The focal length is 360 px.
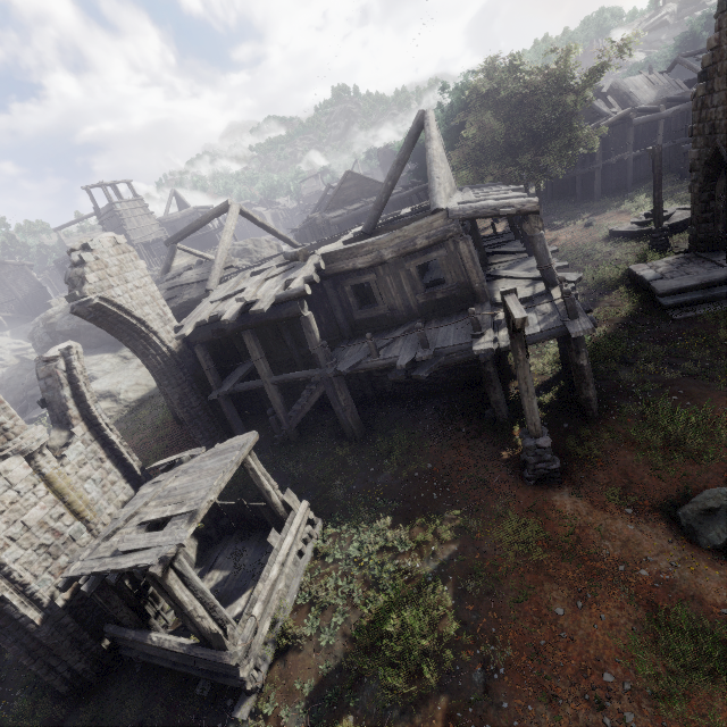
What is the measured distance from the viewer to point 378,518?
9.18 meters

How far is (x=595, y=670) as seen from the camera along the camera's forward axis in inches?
216

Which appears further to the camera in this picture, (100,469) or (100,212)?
(100,212)

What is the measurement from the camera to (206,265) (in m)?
16.1

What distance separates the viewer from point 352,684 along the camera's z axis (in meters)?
6.29

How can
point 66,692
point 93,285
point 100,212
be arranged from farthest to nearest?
point 100,212 > point 93,285 > point 66,692

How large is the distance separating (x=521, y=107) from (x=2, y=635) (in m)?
30.5

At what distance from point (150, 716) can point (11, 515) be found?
15.5ft

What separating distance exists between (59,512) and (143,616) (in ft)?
9.58

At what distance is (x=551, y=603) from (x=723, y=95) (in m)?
16.2

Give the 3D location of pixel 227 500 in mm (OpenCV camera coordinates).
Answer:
(-4362, 4398, 11680)

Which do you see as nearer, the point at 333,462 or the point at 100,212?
the point at 333,462

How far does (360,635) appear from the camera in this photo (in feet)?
22.8

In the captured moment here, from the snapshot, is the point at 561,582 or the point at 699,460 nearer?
the point at 561,582

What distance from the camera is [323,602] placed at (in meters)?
7.68

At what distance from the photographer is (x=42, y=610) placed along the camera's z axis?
7180mm

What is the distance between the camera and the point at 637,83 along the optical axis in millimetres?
31234

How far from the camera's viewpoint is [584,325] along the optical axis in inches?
331

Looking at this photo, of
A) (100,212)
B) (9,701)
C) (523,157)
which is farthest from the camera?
(100,212)

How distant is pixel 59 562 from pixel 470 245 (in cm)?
1283

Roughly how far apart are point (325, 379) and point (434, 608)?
22.2 feet

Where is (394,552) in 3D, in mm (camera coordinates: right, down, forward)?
(700, 4236, 8141)

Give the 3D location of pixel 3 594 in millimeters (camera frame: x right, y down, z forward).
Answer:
(-6599, 4243, 6672)
